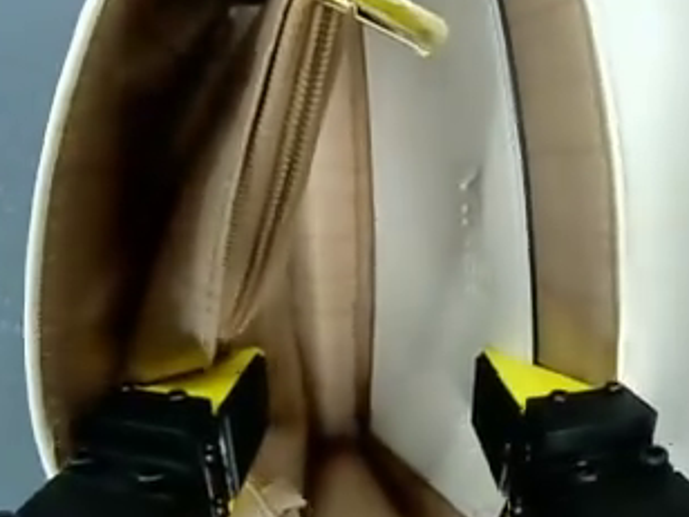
Prompt: How far does point (14,325) lie from the point of view of this shot?
Response: 156mm.

Prompt: So how far away from us is point (5,426) in this picture?
Response: 157mm.

Prompt: Can you tell how far point (5,417) is from the camera?
Response: 157mm.

Prompt: Distance of point (25,117) from the lens?
Response: 148mm.

Prompt: How long would a straight line from point (5,426) to point (30,110) be?
Response: 132mm.

Prompt: How much distance separates the camera from point (12,211)?
Response: 151mm.

Prompt: Report the point-to-point distance between point (19,473) and point (12,211).
Response: 117mm.

